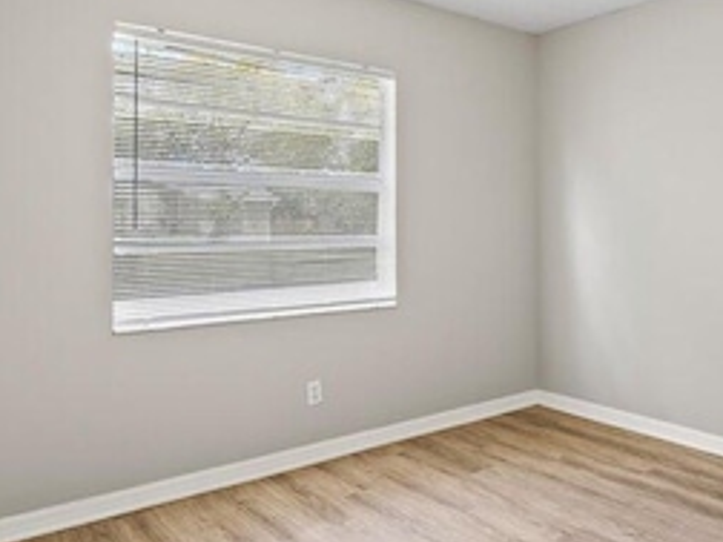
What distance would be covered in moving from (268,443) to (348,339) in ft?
2.07

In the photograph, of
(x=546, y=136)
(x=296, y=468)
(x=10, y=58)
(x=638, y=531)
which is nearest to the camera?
(x=638, y=531)

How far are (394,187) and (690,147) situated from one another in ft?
5.36

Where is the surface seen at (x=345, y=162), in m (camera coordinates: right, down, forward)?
(-0.02, -0.59, 3.91)

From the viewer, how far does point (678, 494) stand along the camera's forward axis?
291 centimetres

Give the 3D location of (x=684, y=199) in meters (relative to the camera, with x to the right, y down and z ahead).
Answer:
(1.75, -0.39, 3.47)

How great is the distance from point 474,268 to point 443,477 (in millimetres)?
1367

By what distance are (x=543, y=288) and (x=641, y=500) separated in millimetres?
1822

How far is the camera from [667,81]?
3.54 m

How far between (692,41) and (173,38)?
2522 mm

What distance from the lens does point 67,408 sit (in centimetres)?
326

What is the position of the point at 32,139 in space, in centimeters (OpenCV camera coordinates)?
(-118, -52, 316)

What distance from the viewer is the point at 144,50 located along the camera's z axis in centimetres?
338

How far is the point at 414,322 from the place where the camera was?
4090mm

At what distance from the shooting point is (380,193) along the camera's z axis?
4013 millimetres

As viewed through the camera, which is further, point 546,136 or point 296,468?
point 546,136

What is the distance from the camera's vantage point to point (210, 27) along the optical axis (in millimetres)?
3470

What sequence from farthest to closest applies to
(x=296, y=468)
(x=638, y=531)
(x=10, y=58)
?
1. (x=296, y=468)
2. (x=10, y=58)
3. (x=638, y=531)

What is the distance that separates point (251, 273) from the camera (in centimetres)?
370

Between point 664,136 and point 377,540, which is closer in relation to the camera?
point 377,540

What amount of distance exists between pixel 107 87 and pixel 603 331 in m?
2.80

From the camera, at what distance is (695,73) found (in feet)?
11.1

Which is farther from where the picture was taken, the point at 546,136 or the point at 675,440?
the point at 546,136
